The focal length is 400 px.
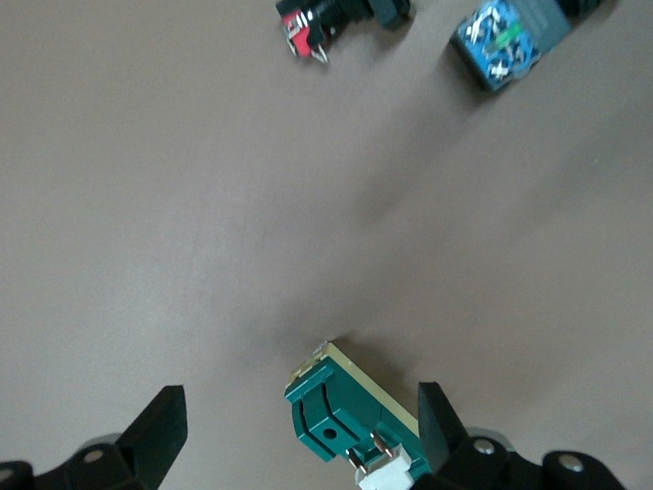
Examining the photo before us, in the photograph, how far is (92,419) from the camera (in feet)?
1.110

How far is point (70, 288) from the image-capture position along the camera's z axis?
0.961ft

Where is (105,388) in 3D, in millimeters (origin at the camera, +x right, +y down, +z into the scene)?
(-185, 117, 324)

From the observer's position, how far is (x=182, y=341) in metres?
0.295

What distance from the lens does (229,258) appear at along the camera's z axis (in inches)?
10.45

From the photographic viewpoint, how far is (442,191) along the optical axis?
23.0 centimetres

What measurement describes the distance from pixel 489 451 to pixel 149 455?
9.8 cm

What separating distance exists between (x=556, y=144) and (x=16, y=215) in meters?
0.353

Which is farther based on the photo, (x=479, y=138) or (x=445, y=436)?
(x=479, y=138)

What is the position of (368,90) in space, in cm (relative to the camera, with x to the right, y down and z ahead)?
(2.2, -8.6, 21.6)

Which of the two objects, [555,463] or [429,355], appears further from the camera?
[429,355]

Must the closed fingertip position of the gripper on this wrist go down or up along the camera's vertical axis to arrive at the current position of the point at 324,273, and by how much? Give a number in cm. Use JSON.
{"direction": "up", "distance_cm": 4.2}

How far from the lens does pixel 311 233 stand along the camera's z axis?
25.1cm

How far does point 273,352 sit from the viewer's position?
11.28 inches

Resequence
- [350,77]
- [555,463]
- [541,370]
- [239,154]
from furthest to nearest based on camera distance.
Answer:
[541,370], [239,154], [350,77], [555,463]

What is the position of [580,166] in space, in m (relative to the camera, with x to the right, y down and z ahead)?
(0.138, -0.044, 0.215)

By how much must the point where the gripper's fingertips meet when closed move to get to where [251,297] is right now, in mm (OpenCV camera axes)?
(-43, -25, 109)

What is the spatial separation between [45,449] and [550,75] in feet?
1.617

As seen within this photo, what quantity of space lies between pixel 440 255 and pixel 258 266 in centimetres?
11.8

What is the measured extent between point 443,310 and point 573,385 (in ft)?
0.340

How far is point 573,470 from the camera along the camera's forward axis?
0.092 m

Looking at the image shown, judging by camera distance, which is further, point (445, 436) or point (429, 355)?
point (429, 355)

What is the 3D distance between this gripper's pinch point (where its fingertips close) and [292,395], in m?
0.112

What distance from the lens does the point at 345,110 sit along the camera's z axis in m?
0.222

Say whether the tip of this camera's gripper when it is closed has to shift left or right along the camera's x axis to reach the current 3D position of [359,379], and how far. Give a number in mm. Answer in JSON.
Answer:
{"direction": "right", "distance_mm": 32}

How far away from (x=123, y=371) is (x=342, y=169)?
9.40 inches

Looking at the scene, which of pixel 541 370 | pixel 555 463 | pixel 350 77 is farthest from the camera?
pixel 541 370
